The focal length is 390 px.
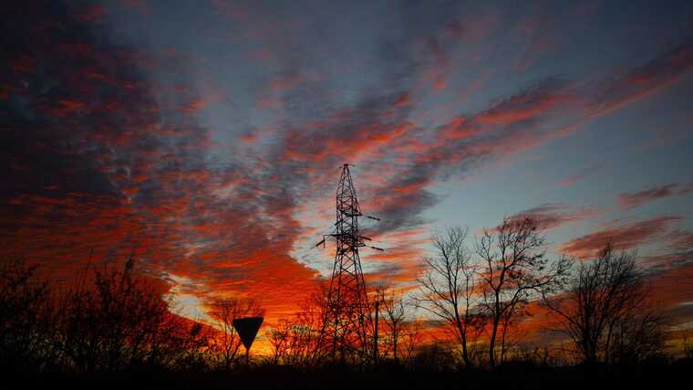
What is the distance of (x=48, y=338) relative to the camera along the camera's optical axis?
1547cm

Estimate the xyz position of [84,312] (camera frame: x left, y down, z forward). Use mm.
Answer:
(11832, 5309, 17469)

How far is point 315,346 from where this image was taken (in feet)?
88.4

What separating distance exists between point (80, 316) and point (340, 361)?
1326cm

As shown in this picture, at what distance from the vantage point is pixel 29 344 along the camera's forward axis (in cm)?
1434

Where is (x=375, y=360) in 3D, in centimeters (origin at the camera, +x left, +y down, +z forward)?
(-188, 1079, 2531)

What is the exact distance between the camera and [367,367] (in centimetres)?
1991

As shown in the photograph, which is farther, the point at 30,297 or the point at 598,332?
the point at 598,332

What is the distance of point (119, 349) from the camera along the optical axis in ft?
58.8

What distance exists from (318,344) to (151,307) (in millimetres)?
10978

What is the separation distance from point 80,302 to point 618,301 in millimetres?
51391

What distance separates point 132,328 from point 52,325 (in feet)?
11.1

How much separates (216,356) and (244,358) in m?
2.03

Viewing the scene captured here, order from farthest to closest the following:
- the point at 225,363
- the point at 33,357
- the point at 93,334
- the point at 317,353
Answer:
the point at 317,353, the point at 225,363, the point at 93,334, the point at 33,357

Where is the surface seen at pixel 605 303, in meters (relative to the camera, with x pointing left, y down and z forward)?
(-29.60, 12.42, 44.31)

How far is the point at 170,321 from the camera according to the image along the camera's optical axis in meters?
20.6

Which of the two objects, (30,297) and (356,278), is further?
(356,278)

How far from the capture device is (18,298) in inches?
584

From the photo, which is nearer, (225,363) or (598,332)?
(225,363)

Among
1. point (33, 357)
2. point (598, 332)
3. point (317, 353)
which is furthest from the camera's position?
point (598, 332)

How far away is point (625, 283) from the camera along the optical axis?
1736 inches

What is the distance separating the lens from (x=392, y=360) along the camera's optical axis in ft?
90.5

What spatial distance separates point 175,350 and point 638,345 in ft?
171
